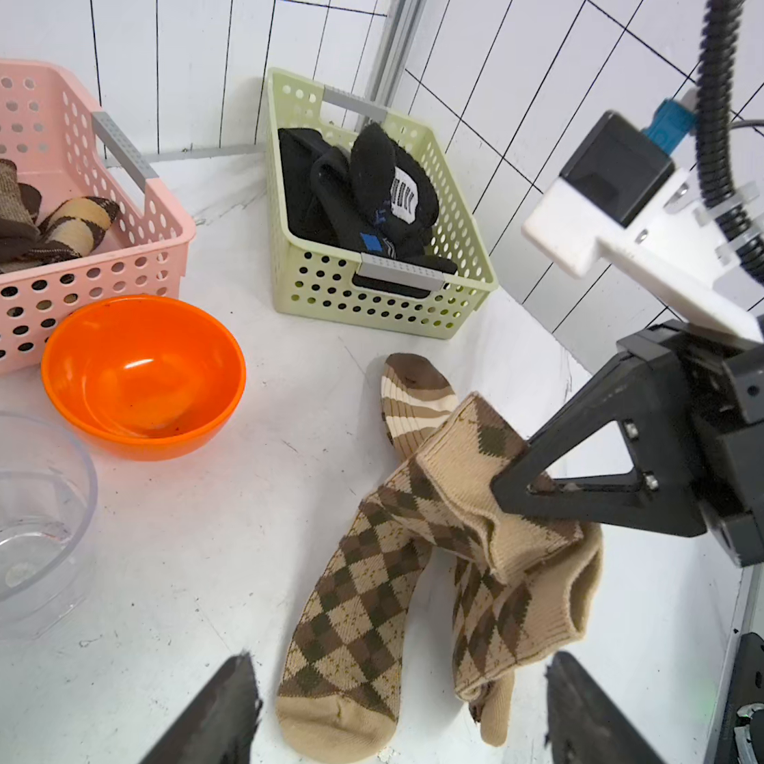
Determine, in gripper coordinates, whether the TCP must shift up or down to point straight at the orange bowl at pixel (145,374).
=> Down
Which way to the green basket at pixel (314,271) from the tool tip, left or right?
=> Left
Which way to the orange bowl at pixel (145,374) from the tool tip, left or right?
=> Left
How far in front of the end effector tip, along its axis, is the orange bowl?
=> Approximately 23.4 cm
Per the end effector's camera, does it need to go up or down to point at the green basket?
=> Up
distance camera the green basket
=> Approximately 39.1 cm
